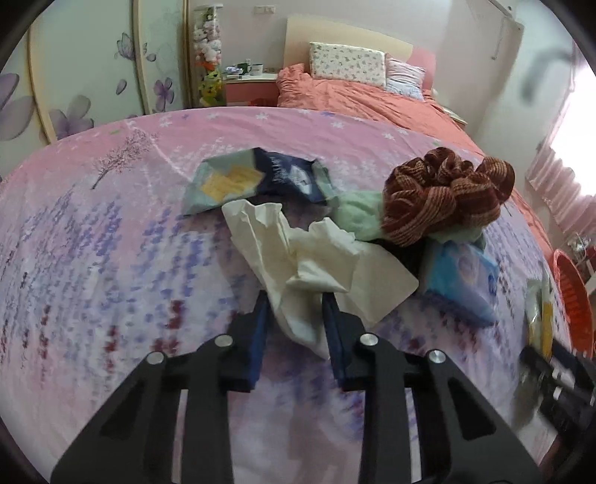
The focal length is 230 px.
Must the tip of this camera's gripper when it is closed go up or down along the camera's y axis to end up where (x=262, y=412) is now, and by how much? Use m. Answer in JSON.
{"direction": "down", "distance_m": 0.050}

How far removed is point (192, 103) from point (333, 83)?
1.32 m

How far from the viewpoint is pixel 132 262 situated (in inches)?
5.25

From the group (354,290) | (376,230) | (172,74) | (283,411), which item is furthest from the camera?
(172,74)

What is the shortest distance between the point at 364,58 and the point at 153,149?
6.485ft

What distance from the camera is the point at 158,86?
109.7 cm

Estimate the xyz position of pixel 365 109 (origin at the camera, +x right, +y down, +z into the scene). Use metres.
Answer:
(0.400, -0.783, 1.130)

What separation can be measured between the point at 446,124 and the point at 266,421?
191.8 cm

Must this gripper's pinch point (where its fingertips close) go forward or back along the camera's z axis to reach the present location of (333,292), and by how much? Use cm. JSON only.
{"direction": "back", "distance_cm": 2.1}

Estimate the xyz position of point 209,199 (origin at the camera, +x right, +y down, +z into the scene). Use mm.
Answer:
(-63, -32, 156)

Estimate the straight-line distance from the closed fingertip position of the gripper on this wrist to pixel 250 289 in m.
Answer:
0.03

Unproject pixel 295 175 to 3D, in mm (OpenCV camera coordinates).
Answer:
(-1, -51, 167)

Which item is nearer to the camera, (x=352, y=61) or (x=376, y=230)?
(x=376, y=230)

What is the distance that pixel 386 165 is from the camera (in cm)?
23.8

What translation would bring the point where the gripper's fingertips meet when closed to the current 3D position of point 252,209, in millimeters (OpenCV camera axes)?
(-25, -54, 0)

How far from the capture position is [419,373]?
0.204ft

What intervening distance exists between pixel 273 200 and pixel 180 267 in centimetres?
8.9

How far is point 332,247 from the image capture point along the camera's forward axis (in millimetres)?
115

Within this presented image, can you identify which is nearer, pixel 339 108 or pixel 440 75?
pixel 339 108

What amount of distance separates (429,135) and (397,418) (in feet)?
4.68

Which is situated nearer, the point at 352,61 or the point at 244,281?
the point at 244,281

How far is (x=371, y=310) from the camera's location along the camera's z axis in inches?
4.73

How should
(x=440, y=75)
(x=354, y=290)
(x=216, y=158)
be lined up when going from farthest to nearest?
(x=440, y=75) → (x=216, y=158) → (x=354, y=290)

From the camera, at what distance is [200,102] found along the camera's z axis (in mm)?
1644

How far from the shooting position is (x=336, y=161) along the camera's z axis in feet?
0.76

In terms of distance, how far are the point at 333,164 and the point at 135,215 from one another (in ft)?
0.64

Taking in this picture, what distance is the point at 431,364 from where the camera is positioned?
60 mm
